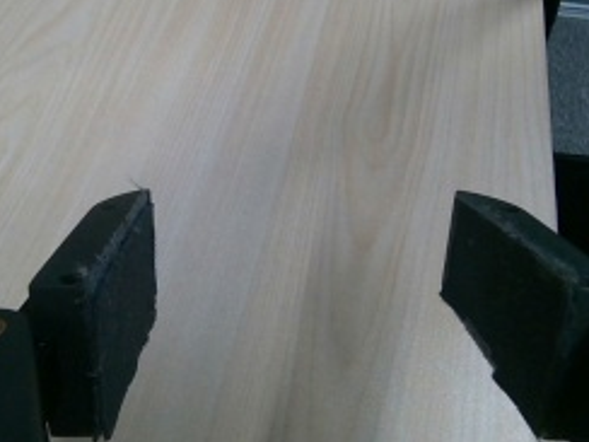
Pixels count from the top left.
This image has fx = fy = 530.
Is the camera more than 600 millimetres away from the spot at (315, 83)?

No

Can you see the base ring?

No

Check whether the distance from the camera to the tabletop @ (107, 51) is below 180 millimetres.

No

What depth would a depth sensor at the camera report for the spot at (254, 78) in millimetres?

245 millimetres

